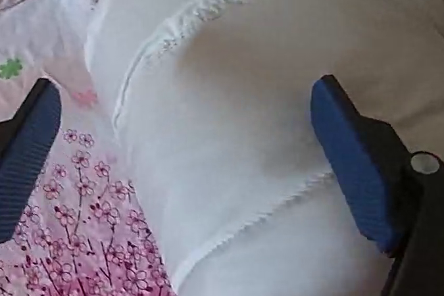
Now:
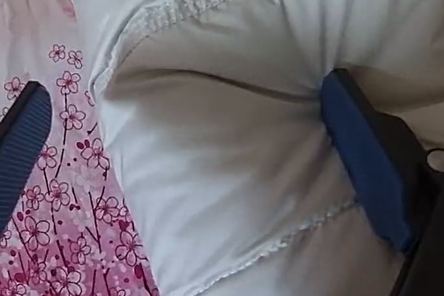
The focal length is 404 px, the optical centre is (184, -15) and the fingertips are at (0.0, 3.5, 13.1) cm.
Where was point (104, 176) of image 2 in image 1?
[112, 229]
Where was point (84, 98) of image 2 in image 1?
[94, 172]
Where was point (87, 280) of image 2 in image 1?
out of view
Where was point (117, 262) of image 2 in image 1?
[124, 292]
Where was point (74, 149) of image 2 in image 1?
[88, 210]
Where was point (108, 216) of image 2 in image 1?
[116, 258]
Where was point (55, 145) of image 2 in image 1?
[73, 207]
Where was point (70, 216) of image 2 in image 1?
[87, 259]
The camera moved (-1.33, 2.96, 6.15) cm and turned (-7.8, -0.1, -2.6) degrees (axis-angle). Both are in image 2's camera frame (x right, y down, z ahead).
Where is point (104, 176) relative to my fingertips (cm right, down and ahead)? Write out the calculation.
Match in image 1: (112, 229)
Lens distortion: too large to triangulate
Depth by eye ≈ 18.1 cm
Right of the camera ≈ -4.0 cm
Down from the camera ≈ 9.4 cm
Offset = (right, down, depth) - fingertips = (-4.0, 9.4, 18.1) - (0.0, 3.5, 13.1) = (-4.0, 5.9, 5.0) cm
Between the fingers? no
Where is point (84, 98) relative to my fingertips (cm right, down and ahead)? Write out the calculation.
Match in image 1: (94, 172)
Lens distortion: too large to triangulate
Depth by eye ≈ 21.0 cm
Right of the camera ≈ -5.5 cm
Down from the camera ≈ 6.2 cm
Offset = (right, down, depth) - fingertips = (-5.5, 6.2, 21.0) - (0.0, 3.5, 13.1) = (-5.5, 2.7, 7.9) cm
Between the fingers? no
